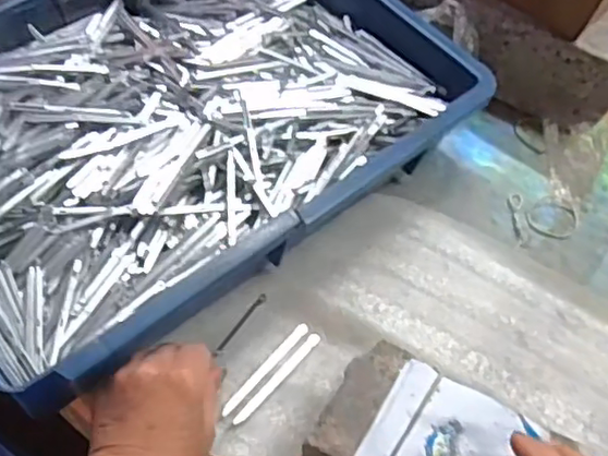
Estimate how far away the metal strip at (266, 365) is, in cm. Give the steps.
Endpoints: (308, 325), (222, 416)
Real size ~ 8.7 cm
Size in pixels = sqrt((308 - 222)**2 + (416 - 325)**2) = 125 px
Focal length ~ 660 px
Distance = focal length * real size / size in pixels = 660 * 8.7 / 125 = 45.9 cm
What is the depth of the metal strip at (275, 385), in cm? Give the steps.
Endpoints: (319, 334), (234, 426)
Real size ~ 8.5 cm
Size in pixels = sqrt((319 - 234)**2 + (426 - 334)**2) = 125 px
Distance = focal length * real size / size in pixels = 660 * 8.5 / 125 = 44.9 cm
